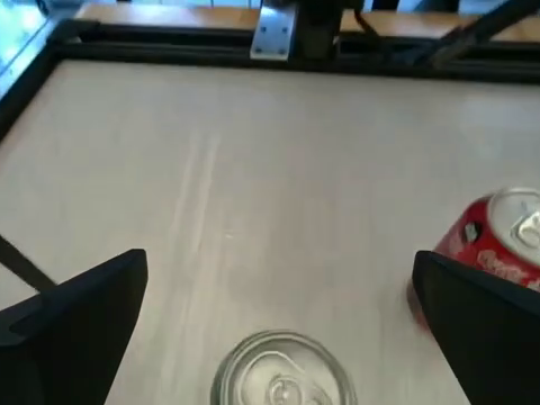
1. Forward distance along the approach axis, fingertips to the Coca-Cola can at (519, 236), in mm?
74
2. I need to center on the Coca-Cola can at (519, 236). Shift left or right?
right
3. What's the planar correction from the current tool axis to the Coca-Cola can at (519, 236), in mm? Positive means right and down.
136, 23
